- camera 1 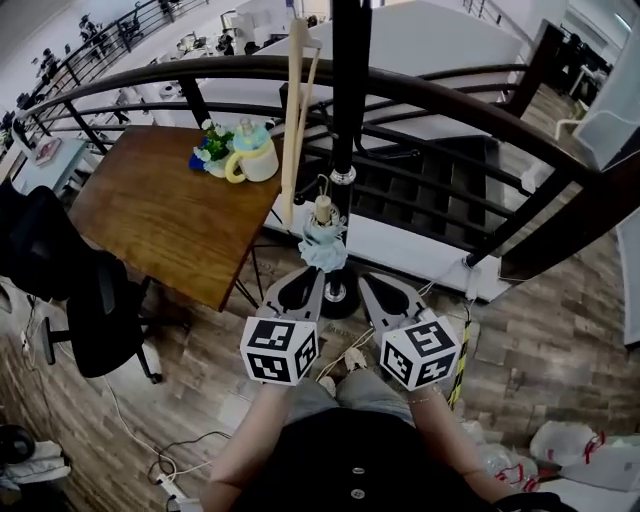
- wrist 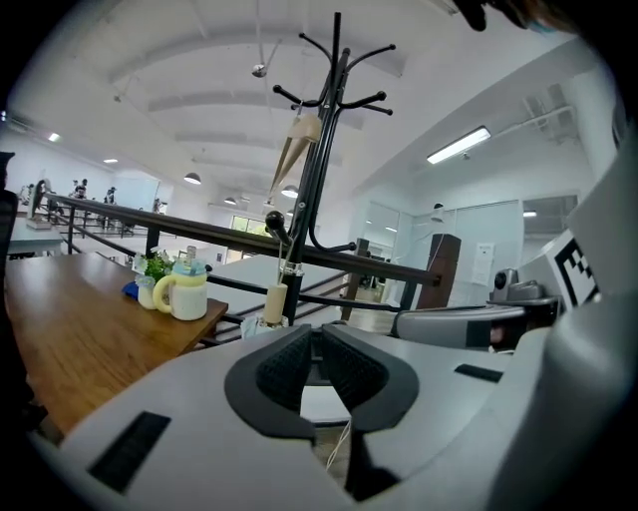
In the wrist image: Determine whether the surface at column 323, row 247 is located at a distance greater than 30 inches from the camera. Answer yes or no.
no
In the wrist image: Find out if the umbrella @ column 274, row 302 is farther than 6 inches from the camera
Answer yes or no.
yes
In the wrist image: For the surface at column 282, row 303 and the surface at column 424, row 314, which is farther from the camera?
the surface at column 282, row 303
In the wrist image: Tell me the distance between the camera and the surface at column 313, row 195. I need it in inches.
11.1 inches
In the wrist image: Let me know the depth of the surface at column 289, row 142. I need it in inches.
11.2 inches
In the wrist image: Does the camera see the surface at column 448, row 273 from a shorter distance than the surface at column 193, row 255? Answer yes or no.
no
